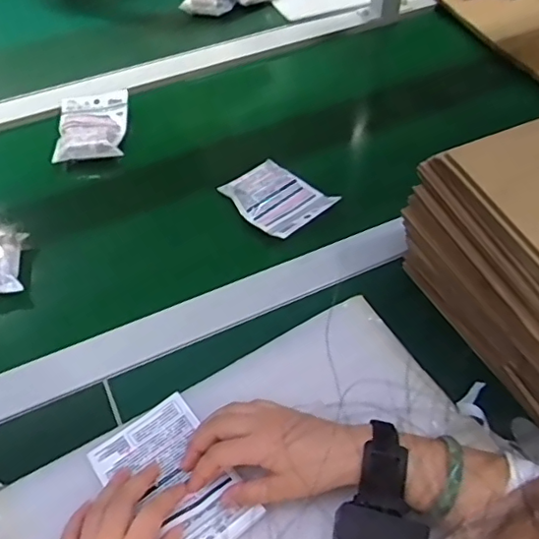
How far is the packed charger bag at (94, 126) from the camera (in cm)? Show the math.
Endpoints: (58, 126), (127, 126)
Real size ≈ 9.7 cm
Size in the image = 127 − 58 = 69 px
Focal length ≈ 570 px
Distance = focal length × real size / size in the image = 570 × 9.7 / 69 = 80.1 cm
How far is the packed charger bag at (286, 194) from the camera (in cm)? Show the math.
Endpoints: (217, 188), (341, 198)
Real size ≈ 15.5 cm
Size in the image = √((341 − 217)² + (198 − 188)²) = 124 px
Distance = focal length × real size / size in the image = 570 × 15.5 / 124 = 71.2 cm
